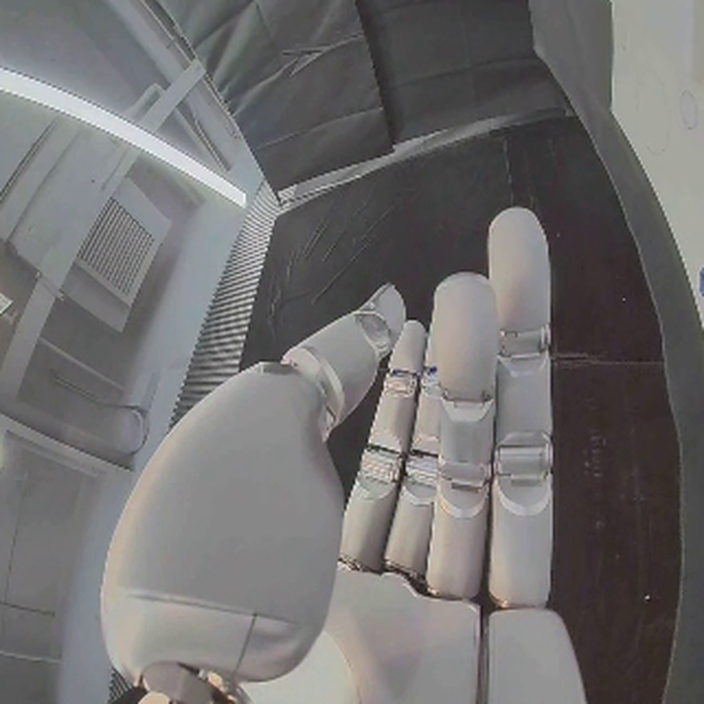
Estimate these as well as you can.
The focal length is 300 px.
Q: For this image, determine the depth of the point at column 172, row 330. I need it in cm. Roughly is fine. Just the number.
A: 181
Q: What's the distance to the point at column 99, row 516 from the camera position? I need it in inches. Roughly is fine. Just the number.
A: 54
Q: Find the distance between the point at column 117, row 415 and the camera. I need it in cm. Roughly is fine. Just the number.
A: 169
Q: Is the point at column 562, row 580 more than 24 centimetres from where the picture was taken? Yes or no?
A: Yes.
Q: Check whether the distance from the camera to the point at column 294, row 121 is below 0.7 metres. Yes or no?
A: No.
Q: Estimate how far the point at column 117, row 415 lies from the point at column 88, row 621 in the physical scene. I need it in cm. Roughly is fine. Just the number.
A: 119
